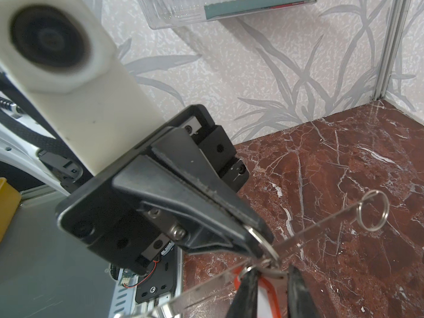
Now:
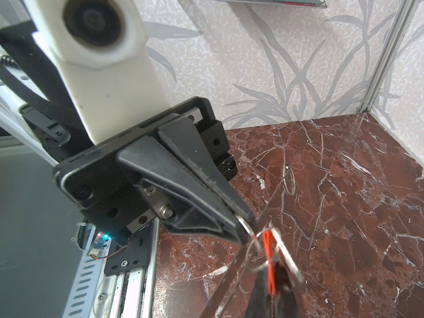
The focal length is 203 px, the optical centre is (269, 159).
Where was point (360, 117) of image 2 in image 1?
[375, 106]
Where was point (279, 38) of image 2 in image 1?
[275, 44]
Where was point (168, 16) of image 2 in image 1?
[167, 47]
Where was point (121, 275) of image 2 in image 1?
[151, 301]
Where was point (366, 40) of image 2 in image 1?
[367, 25]
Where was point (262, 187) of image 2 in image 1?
[280, 195]
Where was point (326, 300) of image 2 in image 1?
[363, 309]
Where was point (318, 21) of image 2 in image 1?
[312, 17]
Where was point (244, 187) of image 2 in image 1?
[261, 198]
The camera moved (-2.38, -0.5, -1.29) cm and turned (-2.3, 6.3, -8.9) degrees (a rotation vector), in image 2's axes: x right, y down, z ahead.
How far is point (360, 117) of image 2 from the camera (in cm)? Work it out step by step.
Match in image 1: (375, 106)
Lens distortion: small
Corrected for the turn = (375, 106) rotated by (2.3, -6.3, 8.9) degrees = (356, 115)
Parallax in x = 356 - 360 = -4 px, too small to triangulate
Depth ≈ 74.0 cm
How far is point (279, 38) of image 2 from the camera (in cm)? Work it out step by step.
Match in image 1: (275, 44)
Lens distortion: small, but non-square pixels can throw off triangulation
Depth ≈ 57.5 cm
